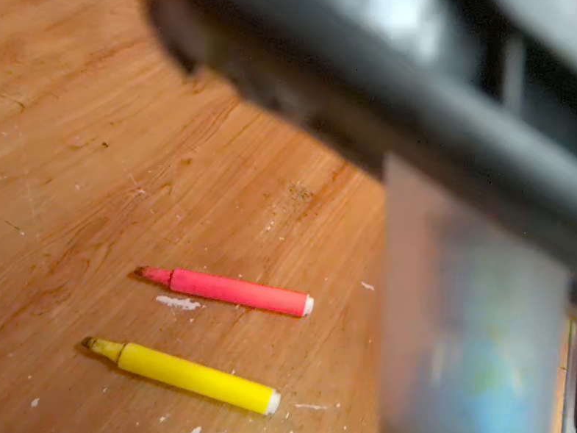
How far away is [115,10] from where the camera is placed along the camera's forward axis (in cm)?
60.4

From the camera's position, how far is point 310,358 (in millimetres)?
363

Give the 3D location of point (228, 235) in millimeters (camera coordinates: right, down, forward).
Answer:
(-41, 13, 426)

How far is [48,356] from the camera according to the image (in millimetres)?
353

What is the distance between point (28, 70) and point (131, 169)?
14.3 cm

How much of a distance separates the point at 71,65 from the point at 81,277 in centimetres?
22.9

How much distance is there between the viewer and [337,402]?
34.4 centimetres

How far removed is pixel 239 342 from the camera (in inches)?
14.48

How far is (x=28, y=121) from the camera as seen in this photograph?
1.565 feet

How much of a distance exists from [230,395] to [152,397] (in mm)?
46

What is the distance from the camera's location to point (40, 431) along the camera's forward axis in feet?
1.07

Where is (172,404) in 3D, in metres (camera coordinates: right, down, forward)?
(-0.065, 0.107, 0.338)

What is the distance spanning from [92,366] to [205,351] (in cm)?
6.3

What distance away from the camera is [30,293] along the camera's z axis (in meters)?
0.38

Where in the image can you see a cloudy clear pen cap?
[473, 328]
